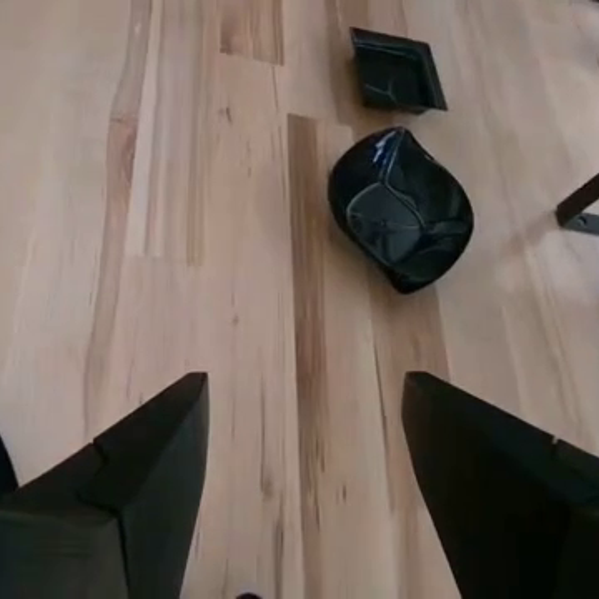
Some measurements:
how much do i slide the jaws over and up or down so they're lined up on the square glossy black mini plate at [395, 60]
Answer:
right by 79mm, then up by 79mm
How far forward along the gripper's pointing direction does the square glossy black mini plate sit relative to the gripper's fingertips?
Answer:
307mm
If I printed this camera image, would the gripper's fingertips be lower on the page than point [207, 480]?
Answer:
no
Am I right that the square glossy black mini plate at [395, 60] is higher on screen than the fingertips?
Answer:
yes
